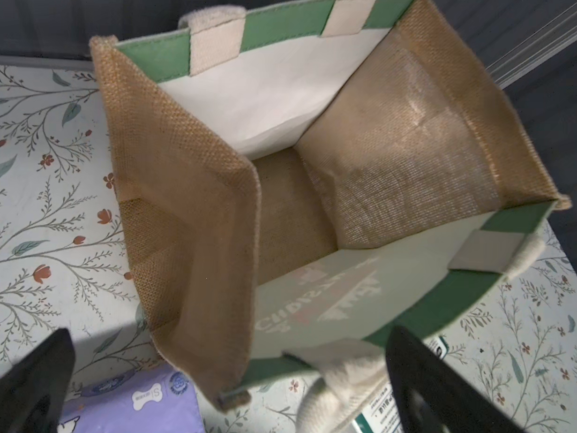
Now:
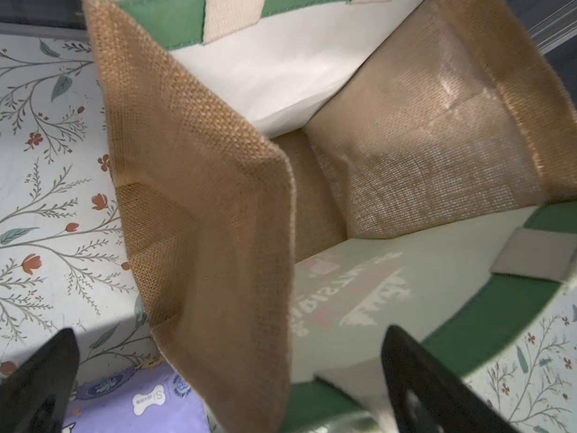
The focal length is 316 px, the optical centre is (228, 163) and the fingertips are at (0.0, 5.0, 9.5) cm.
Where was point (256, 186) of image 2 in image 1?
[234, 193]
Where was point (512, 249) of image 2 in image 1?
[467, 248]
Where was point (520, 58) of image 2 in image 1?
[474, 80]
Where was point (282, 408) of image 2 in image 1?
[244, 365]
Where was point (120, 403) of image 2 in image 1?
[120, 399]
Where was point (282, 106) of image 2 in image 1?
[269, 126]
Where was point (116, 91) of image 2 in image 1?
[118, 116]
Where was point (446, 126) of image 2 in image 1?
[417, 141]
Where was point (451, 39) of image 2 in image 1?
[414, 64]
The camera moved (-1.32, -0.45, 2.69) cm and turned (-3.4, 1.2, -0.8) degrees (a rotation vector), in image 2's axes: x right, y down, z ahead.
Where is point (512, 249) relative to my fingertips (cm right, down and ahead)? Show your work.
Same point in image 1: (467, 248)
Lens distortion: small
Corrected for the turn = (467, 248) rotated by (3.4, -1.2, 0.8) degrees = (452, 230)
Disparity in x = 452 − 512 = -60 px
Pixels from centre = 452 − 228 = 224 px
Depth = (focal length × move right − pixels from centre × move ahead) / disparity = (316 × (-1.32) − 224 × 2.69) / (-60) = (-417.12 − 602.56) / (-60) = -1019.68 / (-60) = 17.0 cm
Right of the camera ≈ 15.3 cm
Down from the camera ≈ 4.3 cm
From the fingertips = (right, down, depth) − fingertips = (15.3, 4.3, 17.0) − (0.0, 5.0, 9.5) = (15.3, -0.7, 7.5) cm
If I closed now, would that point be between the fingertips? no
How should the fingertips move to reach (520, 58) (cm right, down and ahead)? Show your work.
Same point in image 1: (474, 80)
Lens distortion: small
Corrected for the turn = (474, 80) rotated by (3.4, -1.2, 0.8) degrees = (469, 65)
Disparity in x = 469 − 520 = -51 px
Pixels from centre = 469 − 228 = 241 px
Depth = (focal length × move right − pixels from centre × move ahead) / disparity = (316 × (-1.32) − 241 × 2.69) / (-51) = (-417.12 − 648.29) / (-51) = -1065.41 / (-51) = 20.9 cm
Right of the camera ≈ 19.4 cm
Down from the camera ≈ -6.5 cm
From the fingertips = (right, down, depth) − fingertips = (19.4, -6.5, 20.9) − (0.0, 5.0, 9.5) = (19.4, -11.5, 11.4) cm
If I closed now, would that point be between the fingertips? no
